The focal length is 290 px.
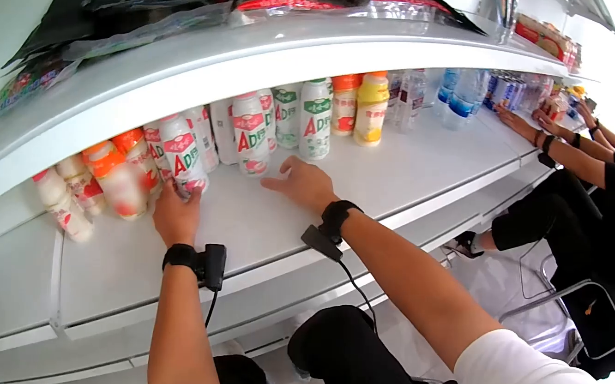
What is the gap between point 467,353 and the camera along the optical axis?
20.6 centimetres

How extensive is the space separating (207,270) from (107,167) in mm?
247

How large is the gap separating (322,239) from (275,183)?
131 mm

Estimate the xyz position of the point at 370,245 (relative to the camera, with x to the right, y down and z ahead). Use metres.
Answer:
(0.087, 0.073, 0.381)

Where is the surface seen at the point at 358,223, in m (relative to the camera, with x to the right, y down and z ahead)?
(0.073, 0.043, 0.399)

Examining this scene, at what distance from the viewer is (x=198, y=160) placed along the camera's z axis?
19.12 inches

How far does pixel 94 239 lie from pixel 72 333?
7.51 inches

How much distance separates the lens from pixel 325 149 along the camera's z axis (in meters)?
0.588

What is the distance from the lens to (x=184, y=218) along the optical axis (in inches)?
17.32

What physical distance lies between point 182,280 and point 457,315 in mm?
341

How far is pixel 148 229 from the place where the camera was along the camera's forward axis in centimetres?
47.4

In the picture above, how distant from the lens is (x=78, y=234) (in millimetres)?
417

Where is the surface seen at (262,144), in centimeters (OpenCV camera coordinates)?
(-8.2, -8.8, 51.2)

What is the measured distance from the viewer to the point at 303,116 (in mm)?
532

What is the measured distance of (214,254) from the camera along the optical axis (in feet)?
1.319

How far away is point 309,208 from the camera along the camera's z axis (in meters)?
0.454
